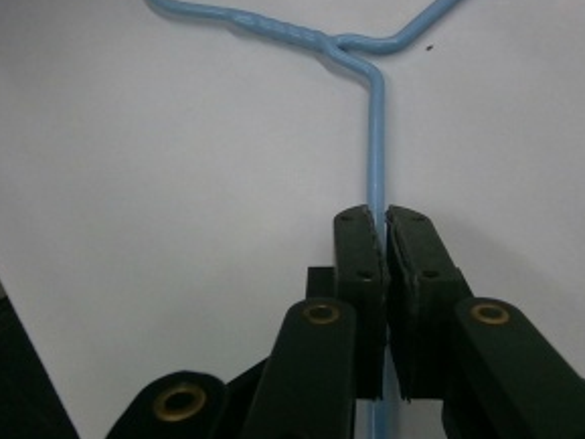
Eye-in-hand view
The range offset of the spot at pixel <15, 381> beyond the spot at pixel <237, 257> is 4.8 inches.
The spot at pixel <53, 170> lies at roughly 5.6 inches from the camera.
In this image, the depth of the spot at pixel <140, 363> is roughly 4.6 inches.
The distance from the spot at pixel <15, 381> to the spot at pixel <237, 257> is 7.5 inches.
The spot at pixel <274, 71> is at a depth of 5.4 inches.
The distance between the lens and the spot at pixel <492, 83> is 4.7 inches.
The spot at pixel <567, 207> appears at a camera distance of 4.1 inches.
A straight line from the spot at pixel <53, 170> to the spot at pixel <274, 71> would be 2.9 inches long.
